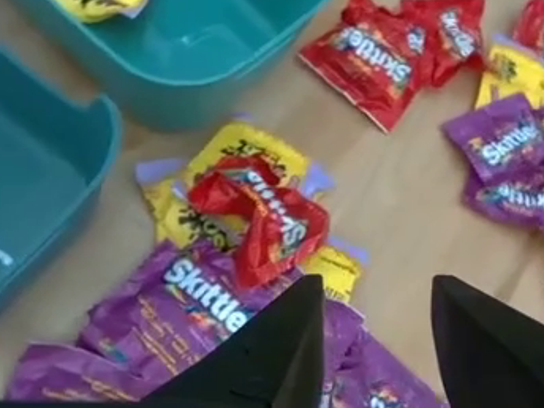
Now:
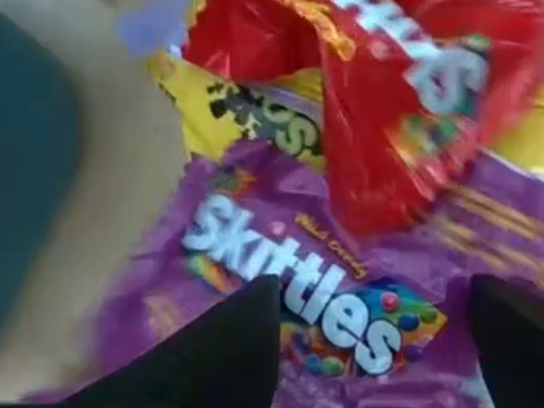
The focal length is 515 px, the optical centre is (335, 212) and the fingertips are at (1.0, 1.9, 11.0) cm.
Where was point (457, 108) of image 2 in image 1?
[293, 244]
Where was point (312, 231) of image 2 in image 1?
[226, 283]
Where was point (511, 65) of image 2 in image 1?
[314, 234]
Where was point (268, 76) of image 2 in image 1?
[214, 213]
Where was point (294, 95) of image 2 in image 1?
[225, 224]
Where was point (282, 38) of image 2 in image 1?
[230, 201]
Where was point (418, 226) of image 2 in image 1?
[268, 289]
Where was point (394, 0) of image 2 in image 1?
[275, 200]
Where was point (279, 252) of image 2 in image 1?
[211, 289]
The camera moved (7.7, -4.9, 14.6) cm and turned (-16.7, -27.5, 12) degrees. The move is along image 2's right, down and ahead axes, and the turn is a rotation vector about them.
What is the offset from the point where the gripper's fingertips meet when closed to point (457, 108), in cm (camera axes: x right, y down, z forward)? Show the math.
Match in image 1: (293, 244)
Lens distortion: small
With the camera's turn undone = (293, 244) rotated by (16.7, 27.5, -12) degrees = (545, 67)
Shift in x = 545 − 457 = 88 px
Pixels from centre = 545 − 335 = 210 px
Depth = (focal length × move right − pixels from centre × move ahead) / shift = (515 × 7.7 − 210 × 14.6) / 88 = (3965.5 − 3066) / 88 = 899.5 / 88 = 10.2 cm
Right of the camera = (x − centre x) × depth / focal length = (457 − 335) × 10.2 / 515 = 2.4 cm
Down from the camera = (y − centre y) × depth / focal length = (108 − 212) × 10.2 / 515 = -2.1 cm
Offset = (right, down, depth) − fingertips = (2.4, -2.1, 10.2) − (1.0, 1.9, 11.0) = (1.4, -4.0, -0.8) cm
Between the fingers? no
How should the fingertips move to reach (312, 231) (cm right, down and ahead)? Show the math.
Match in image 1: (226, 283)
Lens distortion: small
With the camera's turn undone = (226, 283) rotated by (16.7, 27.5, -12) degrees = (480, 124)
Shift in x = 480 − 312 = 168 px
Pixels from centre = 480 − 335 = 145 px
Depth = (focal length × move right − pixels from centre × move ahead) / shift = (515 × 7.7 − 145 × 14.6) / 168 = (3965.5 − 2117) / 168 = 1848.5 / 168 = 11.0 cm
Right of the camera = (x − centre x) × depth / focal length = (312 − 335) × 11.0 / 515 = -0.5 cm
Down from the camera = (y − centre y) × depth / focal length = (231 − 212) × 11.0 / 515 = 0.4 cm
Offset = (right, down, depth) − fingertips = (-0.5, 0.4, 11.0) − (1.0, 1.9, 11.0) = (-1.5, -1.5, 0.0) cm
Between the fingers? maybe
